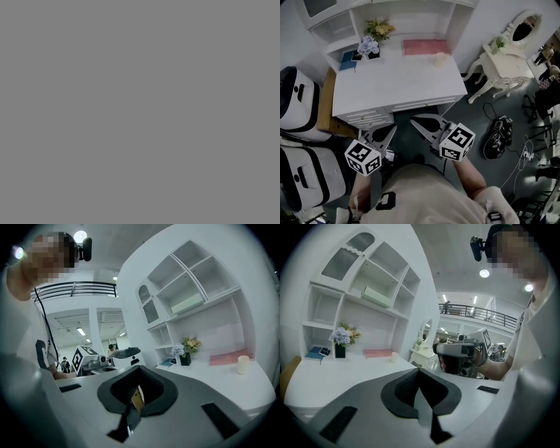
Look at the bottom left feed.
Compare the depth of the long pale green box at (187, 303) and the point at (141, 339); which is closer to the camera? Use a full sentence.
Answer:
The nearer to the camera, of the long pale green box at (187, 303) and the point at (141, 339), is the long pale green box at (187, 303).
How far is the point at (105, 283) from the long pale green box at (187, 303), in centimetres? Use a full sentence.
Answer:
Between the point at (105, 283) and the long pale green box at (187, 303), the distance is 301.7 cm.
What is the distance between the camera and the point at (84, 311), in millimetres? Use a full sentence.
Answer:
The distance between the lens and the point at (84, 311) is 1524 mm.
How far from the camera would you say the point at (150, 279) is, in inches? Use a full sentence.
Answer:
The point at (150, 279) appears at a camera distance of 28.4 in.
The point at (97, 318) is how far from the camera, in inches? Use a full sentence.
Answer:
The range from the camera to the point at (97, 318) is 61.1 in.
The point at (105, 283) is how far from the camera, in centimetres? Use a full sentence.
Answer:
The point at (105, 283) lies at roughly 207.5 cm from the camera.
